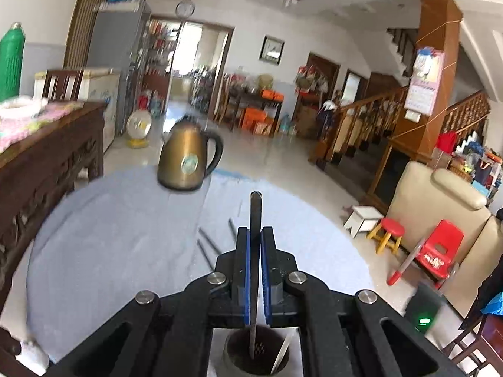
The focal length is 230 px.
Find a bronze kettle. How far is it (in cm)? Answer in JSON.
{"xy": [182, 169], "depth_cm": 66.8}
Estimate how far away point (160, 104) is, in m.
3.912
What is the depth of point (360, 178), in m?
2.712
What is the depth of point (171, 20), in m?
3.452
